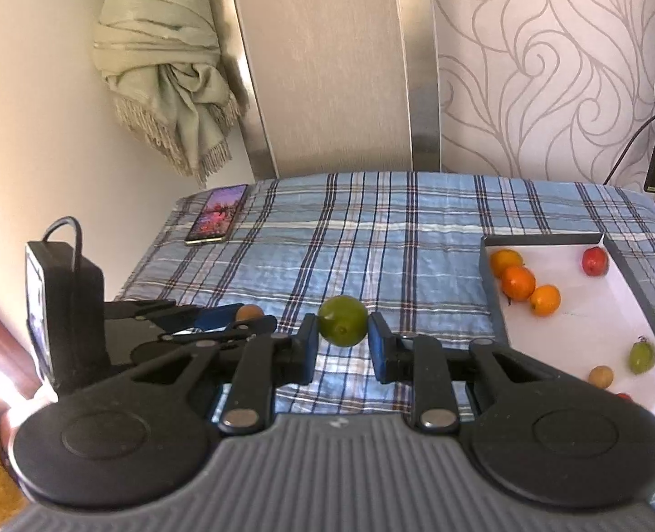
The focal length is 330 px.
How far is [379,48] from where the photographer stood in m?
0.469

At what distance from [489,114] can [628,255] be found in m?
0.365

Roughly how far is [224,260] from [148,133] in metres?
0.259

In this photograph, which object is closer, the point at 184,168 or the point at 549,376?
the point at 549,376

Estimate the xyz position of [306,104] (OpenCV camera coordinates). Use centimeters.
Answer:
(-4.1, -29.7, 57.4)

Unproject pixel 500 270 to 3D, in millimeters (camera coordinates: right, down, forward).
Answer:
(183, 8, 324)

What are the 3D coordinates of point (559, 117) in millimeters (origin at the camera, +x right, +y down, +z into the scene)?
(444, -277, 486)

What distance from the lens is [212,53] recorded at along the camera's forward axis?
493mm

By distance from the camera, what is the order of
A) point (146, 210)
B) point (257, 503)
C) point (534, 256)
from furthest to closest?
point (146, 210), point (534, 256), point (257, 503)

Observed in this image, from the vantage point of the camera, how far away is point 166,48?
426 millimetres

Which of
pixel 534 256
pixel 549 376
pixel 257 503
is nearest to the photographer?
pixel 257 503

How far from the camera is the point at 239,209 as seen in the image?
55.2cm

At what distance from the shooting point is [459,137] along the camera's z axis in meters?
0.584

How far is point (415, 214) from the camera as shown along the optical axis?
467 mm

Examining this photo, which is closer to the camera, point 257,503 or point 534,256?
point 257,503

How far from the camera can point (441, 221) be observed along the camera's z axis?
0.446 metres

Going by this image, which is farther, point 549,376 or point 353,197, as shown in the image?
point 353,197

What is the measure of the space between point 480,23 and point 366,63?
223mm

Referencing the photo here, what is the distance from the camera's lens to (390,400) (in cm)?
27.1

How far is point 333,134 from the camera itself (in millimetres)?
603

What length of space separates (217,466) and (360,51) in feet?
1.932

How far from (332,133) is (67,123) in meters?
0.489

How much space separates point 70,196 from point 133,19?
12.13 inches
